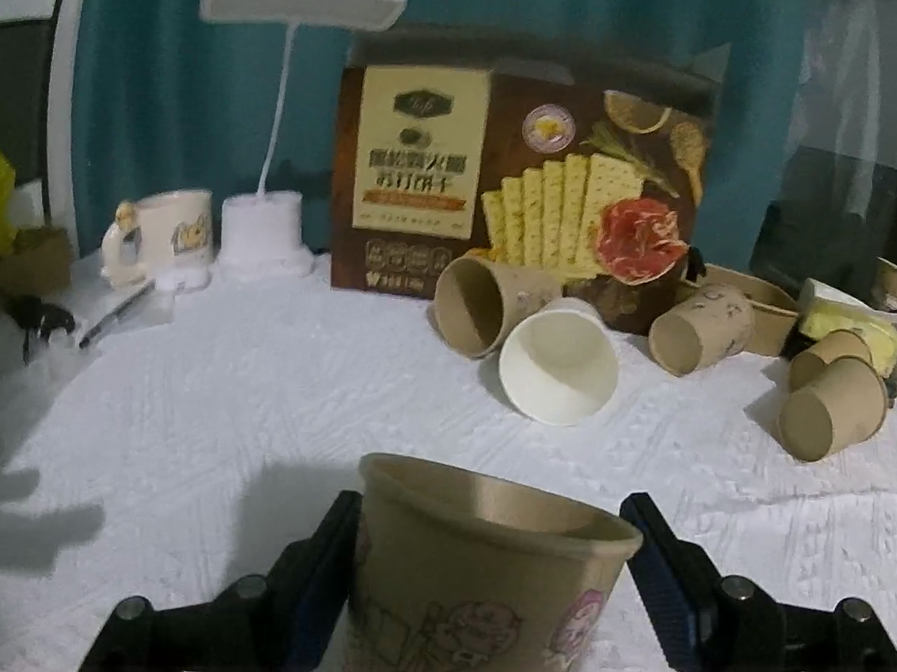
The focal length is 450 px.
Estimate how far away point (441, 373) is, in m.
0.31
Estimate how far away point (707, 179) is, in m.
0.42
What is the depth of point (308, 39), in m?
0.36
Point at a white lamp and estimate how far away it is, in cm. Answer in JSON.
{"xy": [259, 224], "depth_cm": 40.6}
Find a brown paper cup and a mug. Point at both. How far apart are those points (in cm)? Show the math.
Brown paper cup: pixel (482, 299), depth ≈ 35.2 cm
Mug: pixel (170, 227), depth ≈ 36.0 cm
Offset in the image plane ≈ 34.2 cm
Depth offset = 36.0 − 35.2 = 0.8 cm
Straight-line distance = √(offset in the image plane² + depth offset²) = √(34.2² + 0.8²) = 34.2 cm
